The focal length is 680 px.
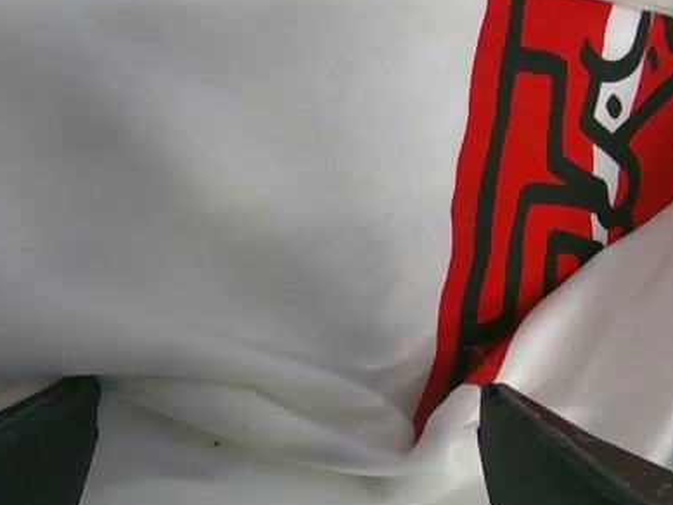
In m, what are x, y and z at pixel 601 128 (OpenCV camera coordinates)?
(0.089, -0.041, 0.236)

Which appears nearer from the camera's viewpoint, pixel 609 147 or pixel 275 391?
pixel 275 391

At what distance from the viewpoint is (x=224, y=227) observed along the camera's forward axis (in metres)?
0.161

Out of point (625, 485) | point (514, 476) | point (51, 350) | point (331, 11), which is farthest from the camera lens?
point (331, 11)

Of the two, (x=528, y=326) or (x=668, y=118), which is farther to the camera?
(x=668, y=118)

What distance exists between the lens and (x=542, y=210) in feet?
0.739

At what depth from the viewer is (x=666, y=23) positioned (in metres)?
0.248

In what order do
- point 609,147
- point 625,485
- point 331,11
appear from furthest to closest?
point 609,147 → point 331,11 → point 625,485

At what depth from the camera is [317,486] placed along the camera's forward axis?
0.189 meters

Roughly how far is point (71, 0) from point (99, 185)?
36mm

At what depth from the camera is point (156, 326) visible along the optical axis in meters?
0.154

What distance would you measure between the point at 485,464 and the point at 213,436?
68 millimetres

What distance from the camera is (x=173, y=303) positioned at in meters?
0.156

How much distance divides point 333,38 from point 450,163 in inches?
2.03

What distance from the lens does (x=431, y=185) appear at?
0.197 metres

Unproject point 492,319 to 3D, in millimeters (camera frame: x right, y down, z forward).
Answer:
(50, 22, 220)

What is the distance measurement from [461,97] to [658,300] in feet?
0.348

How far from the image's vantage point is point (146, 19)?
0.472 ft

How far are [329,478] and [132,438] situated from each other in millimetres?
62

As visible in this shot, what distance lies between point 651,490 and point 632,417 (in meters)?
0.163

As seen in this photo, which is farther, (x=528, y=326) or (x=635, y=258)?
(x=635, y=258)

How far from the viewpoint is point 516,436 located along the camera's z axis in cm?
12.0

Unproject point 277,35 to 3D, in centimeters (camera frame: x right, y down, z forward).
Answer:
(-1.4, -5.0, 16.2)
